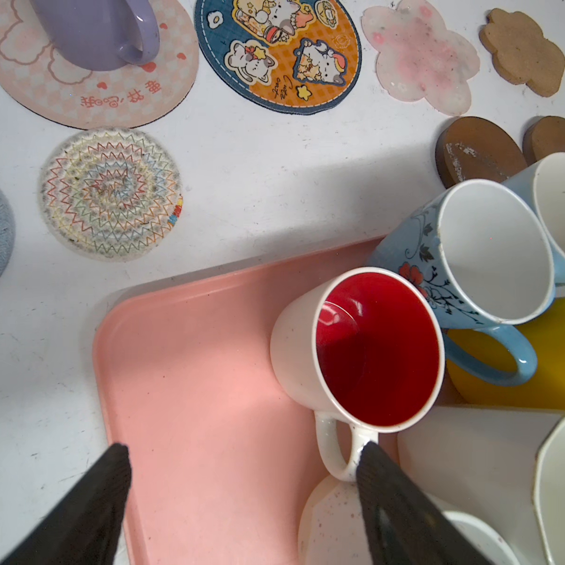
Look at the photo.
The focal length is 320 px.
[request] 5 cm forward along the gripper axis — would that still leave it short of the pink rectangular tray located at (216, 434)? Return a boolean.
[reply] True
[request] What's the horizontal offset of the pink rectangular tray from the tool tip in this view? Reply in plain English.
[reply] To line the gripper up with the pink rectangular tray, it needs to move 1.7 cm left.
